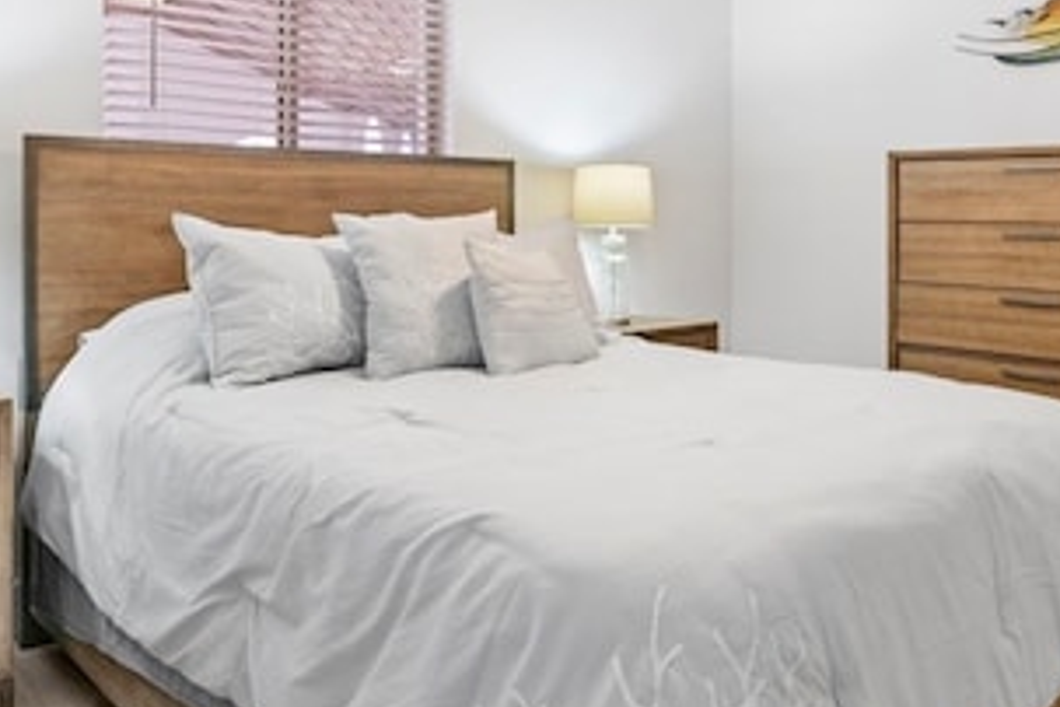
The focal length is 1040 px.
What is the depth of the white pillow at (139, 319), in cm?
252.1
